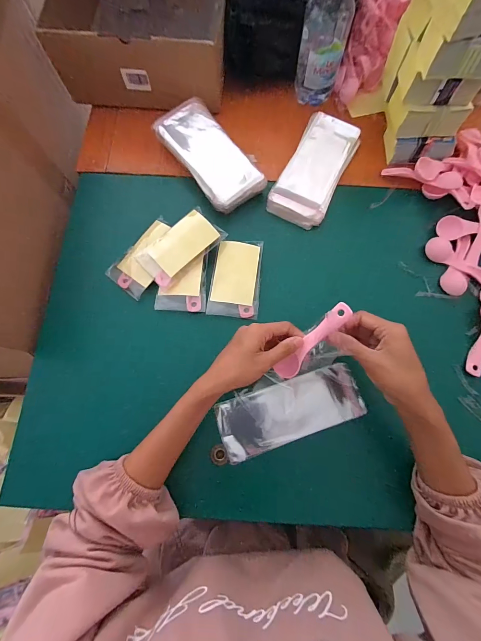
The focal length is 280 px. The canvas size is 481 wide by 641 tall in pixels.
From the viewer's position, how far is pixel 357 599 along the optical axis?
0.27 m

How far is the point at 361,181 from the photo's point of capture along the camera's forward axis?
18.39 inches

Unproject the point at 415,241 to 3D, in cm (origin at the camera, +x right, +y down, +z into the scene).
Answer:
(27.0, -12.1, 43.8)

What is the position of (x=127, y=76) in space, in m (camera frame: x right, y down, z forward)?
(-0.173, -0.376, 0.438)

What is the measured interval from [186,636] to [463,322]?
467 millimetres

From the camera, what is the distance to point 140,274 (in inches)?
15.93

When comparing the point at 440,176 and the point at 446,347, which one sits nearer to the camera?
the point at 446,347

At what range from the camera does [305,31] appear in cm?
40.6

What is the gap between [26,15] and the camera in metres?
0.41

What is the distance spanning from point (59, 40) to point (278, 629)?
77.3 centimetres

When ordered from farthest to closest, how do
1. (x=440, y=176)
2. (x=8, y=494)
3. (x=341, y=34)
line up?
(x=440, y=176)
(x=341, y=34)
(x=8, y=494)

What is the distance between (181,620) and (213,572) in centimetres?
7.1

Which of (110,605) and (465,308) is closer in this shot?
(110,605)

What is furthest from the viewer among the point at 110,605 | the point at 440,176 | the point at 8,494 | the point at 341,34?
the point at 440,176

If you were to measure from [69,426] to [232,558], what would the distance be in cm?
26.5

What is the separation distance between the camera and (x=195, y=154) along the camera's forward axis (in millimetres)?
429

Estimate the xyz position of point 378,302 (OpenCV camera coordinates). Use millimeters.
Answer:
(207, -26, 426)

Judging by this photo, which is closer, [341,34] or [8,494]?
[8,494]

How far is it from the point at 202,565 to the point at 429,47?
2.189 feet

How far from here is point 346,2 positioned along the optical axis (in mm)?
364

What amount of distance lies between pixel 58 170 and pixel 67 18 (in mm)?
263

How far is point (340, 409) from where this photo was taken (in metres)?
0.37

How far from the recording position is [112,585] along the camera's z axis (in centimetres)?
24.8
